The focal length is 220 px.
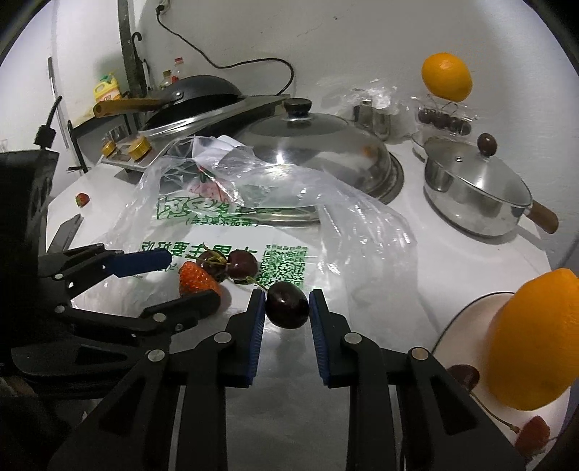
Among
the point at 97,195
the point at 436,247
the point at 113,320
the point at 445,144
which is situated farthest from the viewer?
the point at 97,195

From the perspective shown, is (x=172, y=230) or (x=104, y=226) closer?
(x=172, y=230)

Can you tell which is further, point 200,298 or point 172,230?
point 172,230

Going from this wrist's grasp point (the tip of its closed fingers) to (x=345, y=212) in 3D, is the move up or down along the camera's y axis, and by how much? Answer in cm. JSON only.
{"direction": "up", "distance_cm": 5.3}

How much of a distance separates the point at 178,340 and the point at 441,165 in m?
0.301

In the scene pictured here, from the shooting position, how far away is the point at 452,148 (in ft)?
0.695

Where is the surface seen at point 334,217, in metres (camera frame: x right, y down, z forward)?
(0.033, -0.013, 0.152)

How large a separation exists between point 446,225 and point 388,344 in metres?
0.170

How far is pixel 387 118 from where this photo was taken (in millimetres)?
380

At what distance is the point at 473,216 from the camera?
7.09 inches

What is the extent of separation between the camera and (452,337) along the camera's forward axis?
10.3cm

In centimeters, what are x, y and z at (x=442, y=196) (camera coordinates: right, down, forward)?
(17.9, -4.7, 20.8)

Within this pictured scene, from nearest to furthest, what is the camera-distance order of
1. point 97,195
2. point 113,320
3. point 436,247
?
point 113,320 → point 436,247 → point 97,195

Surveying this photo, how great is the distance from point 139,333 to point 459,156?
32.9cm

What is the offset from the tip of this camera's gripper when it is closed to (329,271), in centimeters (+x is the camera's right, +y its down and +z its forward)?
(3.0, -1.2, 3.1)

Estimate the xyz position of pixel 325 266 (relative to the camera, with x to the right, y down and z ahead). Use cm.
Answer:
(3.0, 2.2, 16.6)

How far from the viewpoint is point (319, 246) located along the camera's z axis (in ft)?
0.684

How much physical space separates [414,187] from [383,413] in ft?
1.009

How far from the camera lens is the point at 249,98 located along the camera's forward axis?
1.454 ft

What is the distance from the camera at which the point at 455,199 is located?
19.1 centimetres

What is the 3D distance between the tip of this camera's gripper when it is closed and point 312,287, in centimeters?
5.1

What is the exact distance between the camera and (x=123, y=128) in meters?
0.542

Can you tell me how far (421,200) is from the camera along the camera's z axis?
0.253 m

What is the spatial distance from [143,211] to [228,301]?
0.133 m

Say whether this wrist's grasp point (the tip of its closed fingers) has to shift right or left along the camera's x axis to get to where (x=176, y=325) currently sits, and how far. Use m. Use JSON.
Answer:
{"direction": "left", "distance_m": 0.061}

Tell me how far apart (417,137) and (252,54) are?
52.7 centimetres

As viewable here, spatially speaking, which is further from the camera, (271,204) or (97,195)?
(97,195)
